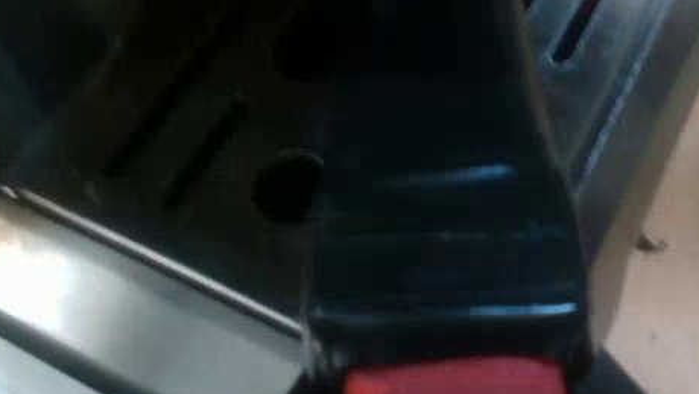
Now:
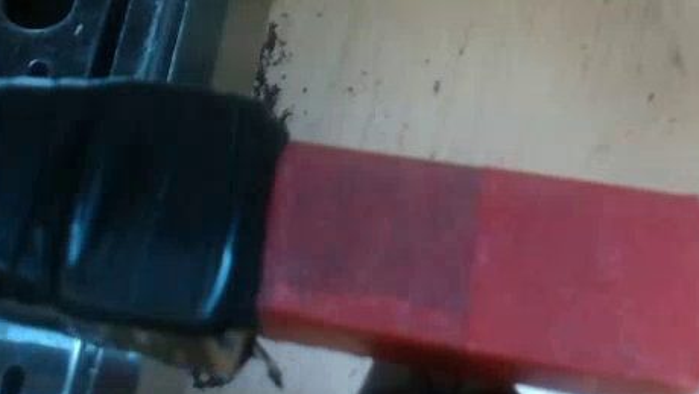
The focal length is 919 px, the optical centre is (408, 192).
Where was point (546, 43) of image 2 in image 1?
out of view
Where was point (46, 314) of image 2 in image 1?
on the gripper
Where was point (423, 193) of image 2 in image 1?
moved
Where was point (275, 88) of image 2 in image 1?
out of view
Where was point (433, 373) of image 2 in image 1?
on the gripper
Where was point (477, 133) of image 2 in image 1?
out of view
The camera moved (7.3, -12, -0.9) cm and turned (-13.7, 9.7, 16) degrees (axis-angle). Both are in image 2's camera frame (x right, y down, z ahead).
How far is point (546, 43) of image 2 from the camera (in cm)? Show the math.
Same point in image 1: out of view, so can't triangulate
Depth: about 32.1 cm
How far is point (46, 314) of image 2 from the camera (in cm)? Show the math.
Same point in image 1: it moves with the camera, so can't triangulate
Depth: about 9.3 cm
